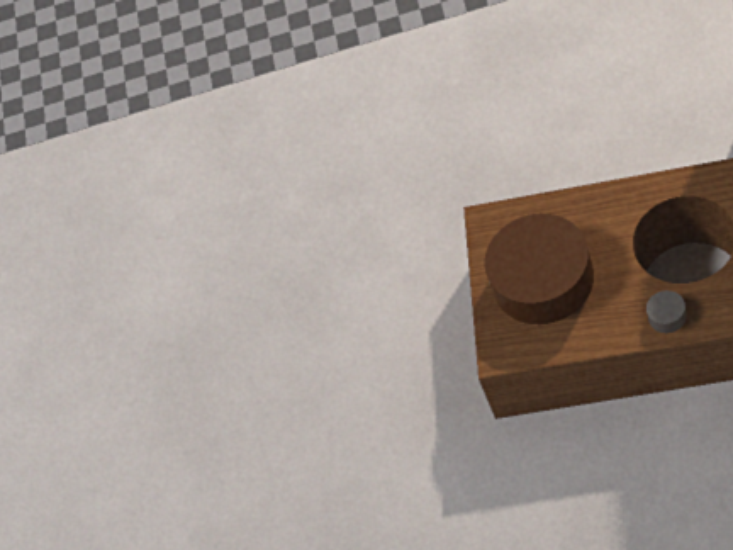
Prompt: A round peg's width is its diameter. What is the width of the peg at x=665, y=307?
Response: around 15 mm

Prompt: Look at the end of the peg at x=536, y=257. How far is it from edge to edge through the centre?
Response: around 43 mm

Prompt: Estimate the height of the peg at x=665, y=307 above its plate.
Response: around 8 mm

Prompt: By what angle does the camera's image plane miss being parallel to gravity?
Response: around 55 degrees

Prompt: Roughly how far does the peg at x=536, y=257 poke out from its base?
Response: around 18 mm

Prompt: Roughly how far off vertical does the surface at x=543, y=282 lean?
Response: around 90 degrees

